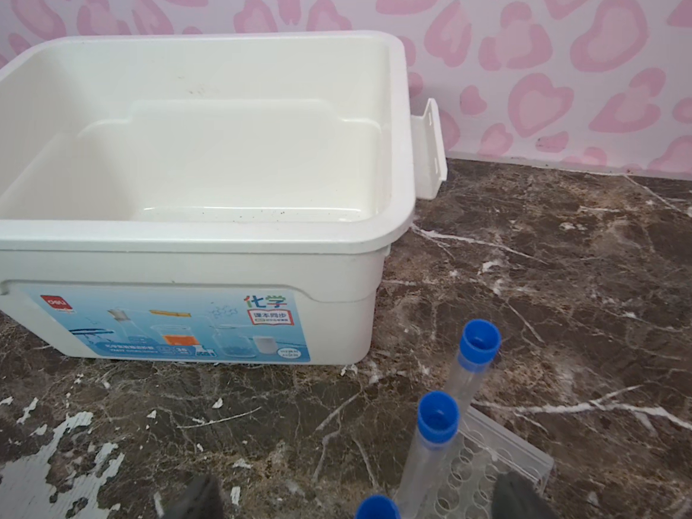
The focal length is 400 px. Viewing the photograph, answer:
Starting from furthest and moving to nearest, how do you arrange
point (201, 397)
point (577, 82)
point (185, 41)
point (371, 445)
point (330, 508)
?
point (577, 82) → point (185, 41) → point (201, 397) → point (371, 445) → point (330, 508)

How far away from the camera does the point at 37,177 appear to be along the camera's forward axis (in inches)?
13.50

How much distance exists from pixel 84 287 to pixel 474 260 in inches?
13.17

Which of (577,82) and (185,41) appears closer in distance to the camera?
(185,41)

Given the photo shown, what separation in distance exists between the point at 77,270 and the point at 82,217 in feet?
0.600

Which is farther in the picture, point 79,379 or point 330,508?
point 79,379

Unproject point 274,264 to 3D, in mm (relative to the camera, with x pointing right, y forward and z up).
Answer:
(-40, 224, -3)

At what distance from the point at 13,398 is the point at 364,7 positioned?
49.8cm

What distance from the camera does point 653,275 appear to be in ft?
1.260

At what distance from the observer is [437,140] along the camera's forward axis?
0.276 meters

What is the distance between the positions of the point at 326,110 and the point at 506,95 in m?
0.247

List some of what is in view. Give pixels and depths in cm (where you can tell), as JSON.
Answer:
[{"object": "white bin", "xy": [187, 276], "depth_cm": 23.9}, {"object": "clear holed rack", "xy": [465, 504]}]

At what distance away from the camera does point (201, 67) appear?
0.363m

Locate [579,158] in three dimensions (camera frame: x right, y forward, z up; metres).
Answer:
(0.307, 0.520, 0.123)

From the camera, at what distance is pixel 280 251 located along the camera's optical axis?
19.9cm

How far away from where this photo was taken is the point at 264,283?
0.241 m

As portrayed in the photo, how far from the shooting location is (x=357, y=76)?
1.178 feet

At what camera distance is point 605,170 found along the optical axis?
499 mm
